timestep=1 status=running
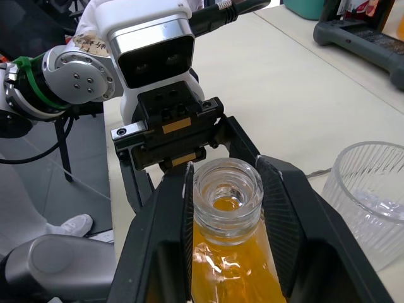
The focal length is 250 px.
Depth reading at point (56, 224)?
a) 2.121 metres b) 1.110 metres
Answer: b
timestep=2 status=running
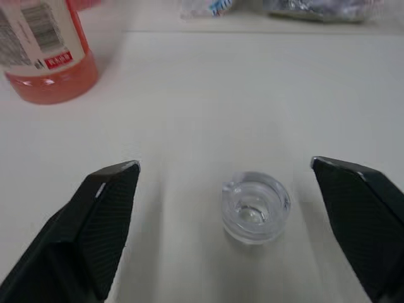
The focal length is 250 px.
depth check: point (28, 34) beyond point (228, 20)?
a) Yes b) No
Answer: b
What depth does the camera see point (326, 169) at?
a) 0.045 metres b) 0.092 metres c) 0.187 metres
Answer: b
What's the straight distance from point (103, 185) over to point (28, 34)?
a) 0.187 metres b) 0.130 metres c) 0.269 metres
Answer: b
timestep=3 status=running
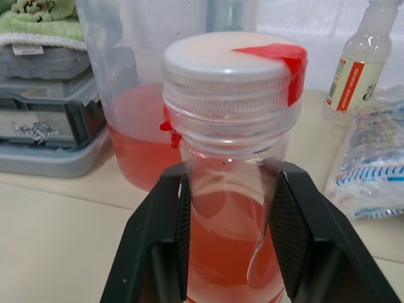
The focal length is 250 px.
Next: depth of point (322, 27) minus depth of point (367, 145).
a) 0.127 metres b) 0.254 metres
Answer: b
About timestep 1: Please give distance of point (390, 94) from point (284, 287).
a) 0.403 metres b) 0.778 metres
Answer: a
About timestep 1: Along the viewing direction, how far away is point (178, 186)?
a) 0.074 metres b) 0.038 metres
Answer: a
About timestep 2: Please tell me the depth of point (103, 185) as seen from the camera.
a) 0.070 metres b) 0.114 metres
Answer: a
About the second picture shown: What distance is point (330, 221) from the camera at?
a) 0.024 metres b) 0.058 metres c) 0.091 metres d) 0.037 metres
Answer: c
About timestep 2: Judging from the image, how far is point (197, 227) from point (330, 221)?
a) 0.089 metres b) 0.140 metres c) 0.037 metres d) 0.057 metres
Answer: d
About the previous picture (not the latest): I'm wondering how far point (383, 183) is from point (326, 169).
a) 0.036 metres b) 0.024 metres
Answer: b
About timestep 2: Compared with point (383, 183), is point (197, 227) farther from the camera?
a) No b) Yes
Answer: b
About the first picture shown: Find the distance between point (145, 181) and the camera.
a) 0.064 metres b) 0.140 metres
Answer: b
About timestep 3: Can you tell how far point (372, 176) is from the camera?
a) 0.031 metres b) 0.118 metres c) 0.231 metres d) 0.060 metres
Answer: c
